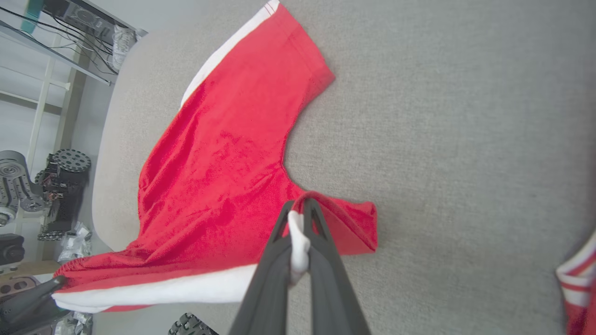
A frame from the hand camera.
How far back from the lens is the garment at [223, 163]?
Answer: Maybe 24.7 centimeters.
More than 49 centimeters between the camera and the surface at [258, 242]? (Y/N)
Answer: N
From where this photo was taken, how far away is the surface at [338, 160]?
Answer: Roughly 18.9 centimeters.
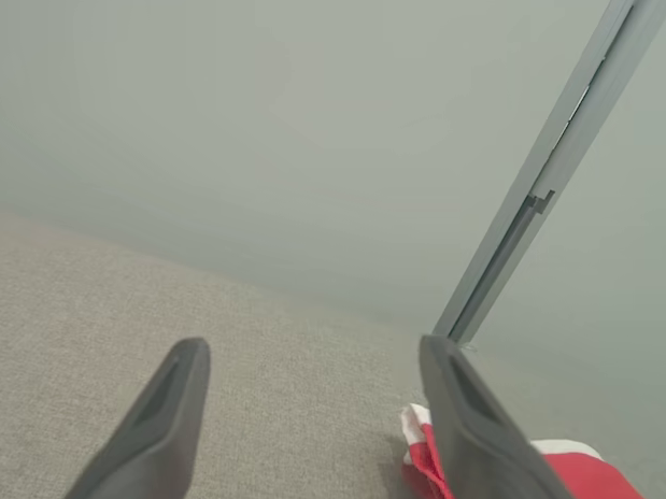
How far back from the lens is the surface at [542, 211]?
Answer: Maybe 75.3 centimeters.
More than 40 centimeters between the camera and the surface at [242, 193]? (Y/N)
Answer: Y
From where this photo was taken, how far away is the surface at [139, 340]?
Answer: Roughly 31.6 centimeters.
